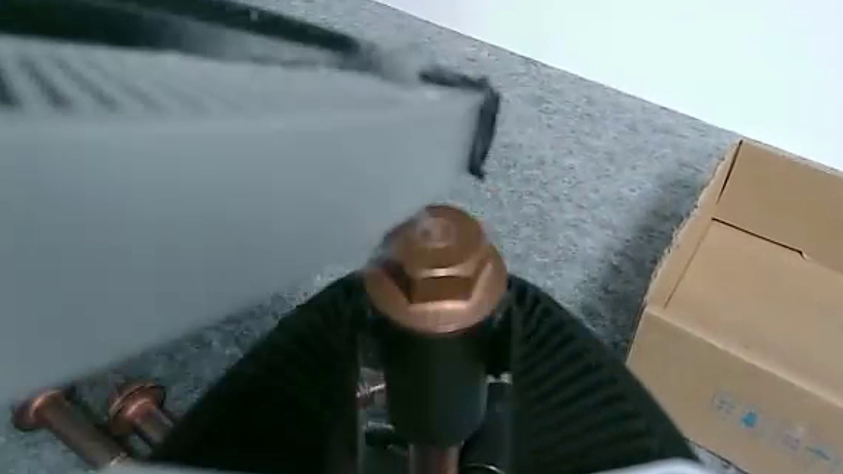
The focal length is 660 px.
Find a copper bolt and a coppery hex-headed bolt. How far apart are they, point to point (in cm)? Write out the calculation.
Copper bolt: pixel (135, 411), depth ≈ 21.3 cm
Coppery hex-headed bolt: pixel (436, 279), depth ≈ 10.0 cm
Difference in the image plane ≈ 12.2 cm
Depth difference = 21.3 − 10.0 = 11.3 cm
Straight-line distance = √(difference in the image plane² + depth difference²) = √(12.2² + 11.3²) = 16.6 cm
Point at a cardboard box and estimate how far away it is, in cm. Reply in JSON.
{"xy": [780, 345], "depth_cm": 28.8}
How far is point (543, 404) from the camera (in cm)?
9.0
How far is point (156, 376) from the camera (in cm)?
23.7
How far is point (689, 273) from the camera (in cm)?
32.0
